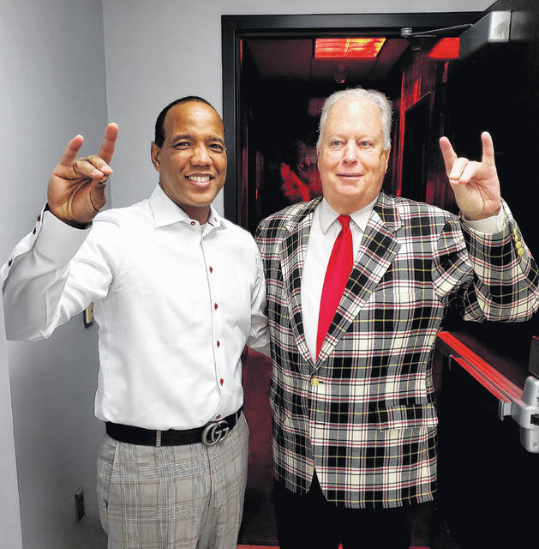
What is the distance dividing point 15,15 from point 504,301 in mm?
1637

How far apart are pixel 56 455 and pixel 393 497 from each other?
1.18 m

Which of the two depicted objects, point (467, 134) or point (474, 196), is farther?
point (467, 134)

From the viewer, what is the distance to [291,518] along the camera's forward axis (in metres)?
1.53

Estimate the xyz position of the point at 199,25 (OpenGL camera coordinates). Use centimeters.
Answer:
(-30, 107, -206)

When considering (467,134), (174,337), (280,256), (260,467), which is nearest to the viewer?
(174,337)

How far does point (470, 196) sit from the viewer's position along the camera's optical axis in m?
1.14

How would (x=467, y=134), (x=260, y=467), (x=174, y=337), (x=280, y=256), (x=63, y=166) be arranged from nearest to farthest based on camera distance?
(x=63, y=166) < (x=174, y=337) < (x=280, y=256) < (x=467, y=134) < (x=260, y=467)

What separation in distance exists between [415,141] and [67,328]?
238 cm

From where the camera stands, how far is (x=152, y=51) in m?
2.08

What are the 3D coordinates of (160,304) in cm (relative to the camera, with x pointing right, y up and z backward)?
(-30, -8, -132)

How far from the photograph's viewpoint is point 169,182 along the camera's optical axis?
1367mm

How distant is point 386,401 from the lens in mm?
1418

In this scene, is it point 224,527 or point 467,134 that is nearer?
point 224,527

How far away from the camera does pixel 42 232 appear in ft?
3.30

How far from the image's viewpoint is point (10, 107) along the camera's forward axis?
1406 millimetres

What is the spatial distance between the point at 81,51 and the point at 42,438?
1.45 meters

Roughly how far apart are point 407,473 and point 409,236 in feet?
2.32

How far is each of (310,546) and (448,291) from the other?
0.91 meters

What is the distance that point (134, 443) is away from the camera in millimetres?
1323

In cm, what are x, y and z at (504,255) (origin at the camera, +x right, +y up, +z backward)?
(59, 5, -121)

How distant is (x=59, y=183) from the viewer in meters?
0.99

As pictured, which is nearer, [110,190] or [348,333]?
[348,333]
